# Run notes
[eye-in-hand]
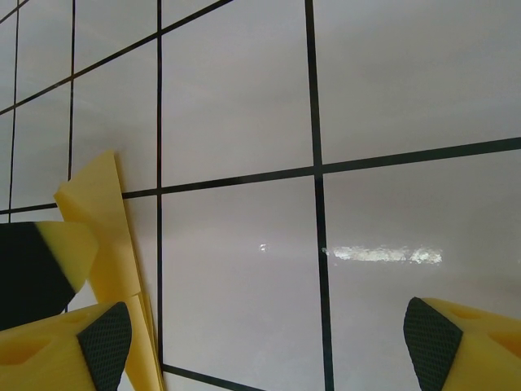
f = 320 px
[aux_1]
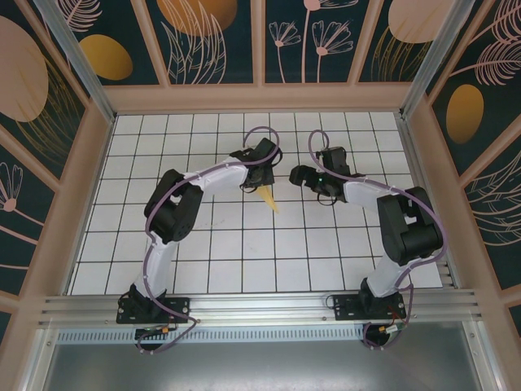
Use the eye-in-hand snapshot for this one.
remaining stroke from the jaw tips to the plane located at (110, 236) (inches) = 4.3
